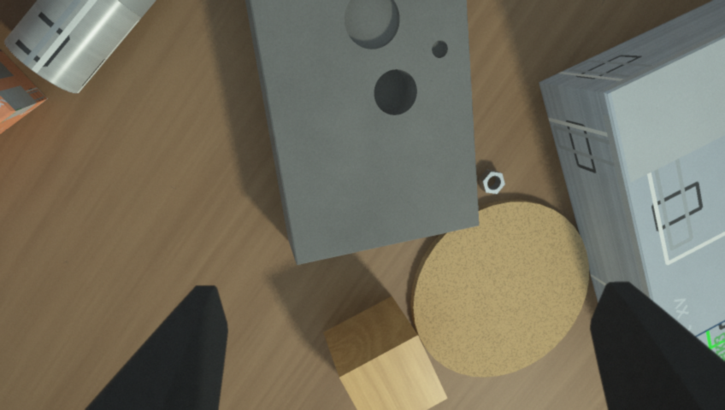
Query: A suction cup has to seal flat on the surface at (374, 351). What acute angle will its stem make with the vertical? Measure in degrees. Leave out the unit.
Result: 90
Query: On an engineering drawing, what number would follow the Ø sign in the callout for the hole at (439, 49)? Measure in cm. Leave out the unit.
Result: 0.6
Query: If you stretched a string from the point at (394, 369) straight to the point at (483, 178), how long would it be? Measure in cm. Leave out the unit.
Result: 9.2
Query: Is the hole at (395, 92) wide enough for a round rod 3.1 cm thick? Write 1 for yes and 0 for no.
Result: 0
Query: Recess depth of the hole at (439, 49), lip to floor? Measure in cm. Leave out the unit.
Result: 0.4
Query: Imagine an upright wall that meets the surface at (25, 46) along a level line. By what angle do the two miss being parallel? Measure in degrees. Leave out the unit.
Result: 65
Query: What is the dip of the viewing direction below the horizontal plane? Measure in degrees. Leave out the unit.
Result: 68
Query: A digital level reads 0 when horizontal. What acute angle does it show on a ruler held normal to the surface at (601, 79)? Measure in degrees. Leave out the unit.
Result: 0
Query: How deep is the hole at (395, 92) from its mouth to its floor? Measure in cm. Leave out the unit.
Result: 1.2
